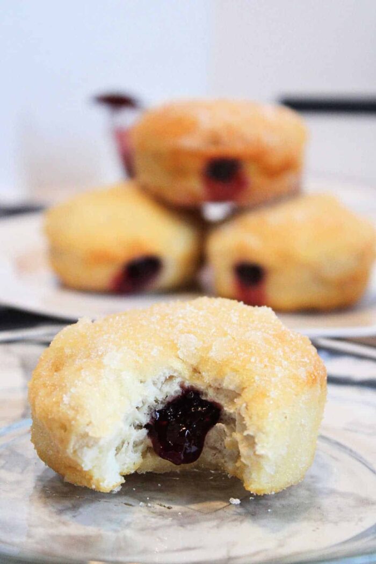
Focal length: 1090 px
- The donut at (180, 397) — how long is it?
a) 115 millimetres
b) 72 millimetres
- b
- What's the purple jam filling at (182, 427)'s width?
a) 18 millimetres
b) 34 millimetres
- a
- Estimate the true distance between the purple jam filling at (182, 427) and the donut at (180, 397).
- 8 millimetres
